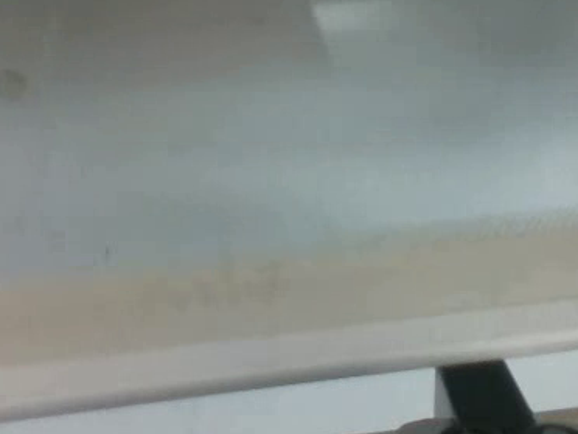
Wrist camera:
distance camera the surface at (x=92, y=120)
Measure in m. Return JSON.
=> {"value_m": 0.383}
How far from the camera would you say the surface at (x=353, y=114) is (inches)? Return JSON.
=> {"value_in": 15.2}
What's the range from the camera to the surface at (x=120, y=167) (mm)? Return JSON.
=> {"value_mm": 379}
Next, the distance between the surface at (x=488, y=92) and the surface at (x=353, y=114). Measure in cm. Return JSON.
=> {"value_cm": 5.7}
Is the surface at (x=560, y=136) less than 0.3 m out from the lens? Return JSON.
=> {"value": false}
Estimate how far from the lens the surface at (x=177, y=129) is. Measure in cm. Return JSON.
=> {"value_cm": 38.3}
